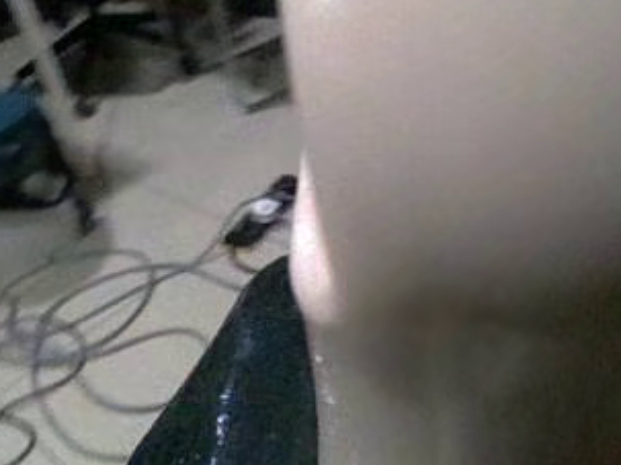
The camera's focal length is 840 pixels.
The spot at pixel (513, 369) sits 0.062 m from the camera.
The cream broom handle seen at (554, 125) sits 0.053 m from the camera.
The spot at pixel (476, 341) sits 0.060 m from the camera.
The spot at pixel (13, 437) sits 1.180 m from the camera.
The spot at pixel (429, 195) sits 0.057 m from the camera.
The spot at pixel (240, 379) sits 0.064 m from the camera.
